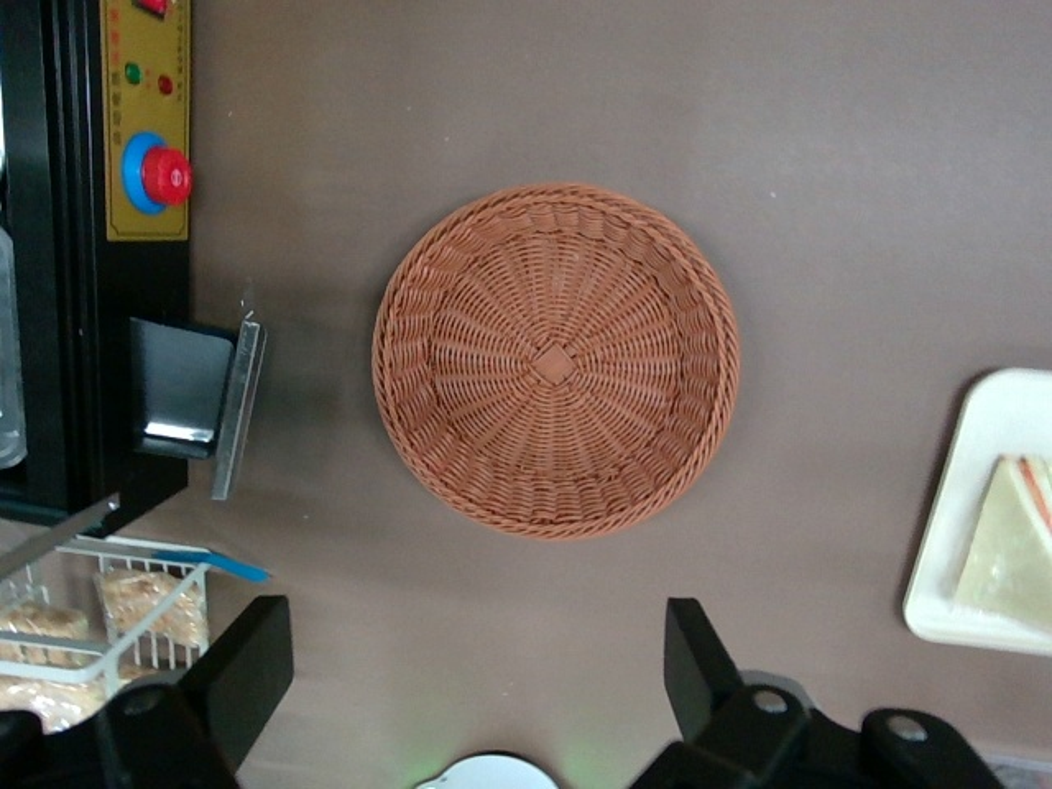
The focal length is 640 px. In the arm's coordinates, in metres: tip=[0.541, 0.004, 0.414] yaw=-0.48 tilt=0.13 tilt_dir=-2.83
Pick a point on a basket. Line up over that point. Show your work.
Basket: at (556, 336)
Where the gripper would land: (555, 345)
Gap right in the image ≈ 0.001 m
Gap up in the image ≈ 0.007 m
Image right, in the arm's axes = (cos(yaw), sin(yaw)) = (cos(-0.48), sin(-0.48)) = (0.887, -0.462)
Image up, in the arm's axes = (-sin(yaw), cos(yaw)) = (0.462, 0.887)
Move = gap right * image right + gap up * image up = 0.001 * (0.887, -0.462) + 0.007 * (0.462, 0.887) = (0.004, 0.006) m
Target = tip + move = (0.541, 0.004) + (0.004, 0.006) = (0.545, 0.010) m
Distance to move = sqrt(0.004^2 + 0.006^2) = 0.007 m
Lined up already (within 0.02 m)? 0.007 < 0.02, so yes
